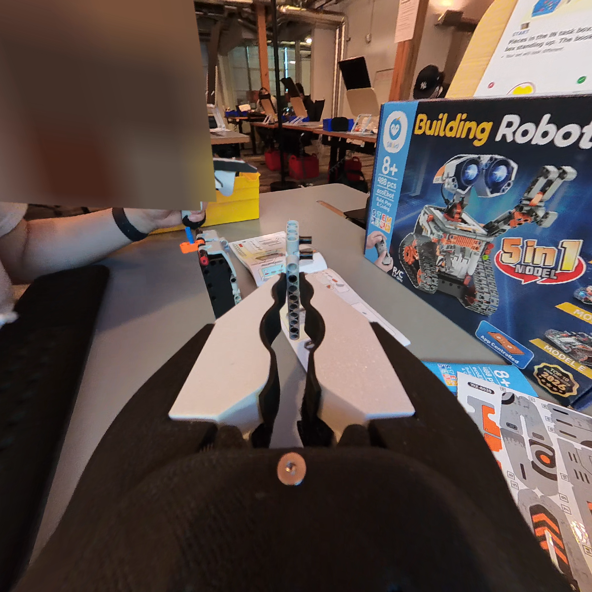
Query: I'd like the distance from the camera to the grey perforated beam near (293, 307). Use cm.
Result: around 15.5 cm
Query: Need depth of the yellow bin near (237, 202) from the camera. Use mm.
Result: around 572 mm
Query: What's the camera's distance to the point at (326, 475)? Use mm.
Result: around 49 mm
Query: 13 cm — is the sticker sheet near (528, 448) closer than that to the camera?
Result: no
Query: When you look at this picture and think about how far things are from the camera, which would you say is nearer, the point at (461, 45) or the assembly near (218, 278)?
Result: the assembly near (218, 278)
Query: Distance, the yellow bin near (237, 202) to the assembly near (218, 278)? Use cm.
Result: around 40.0 cm
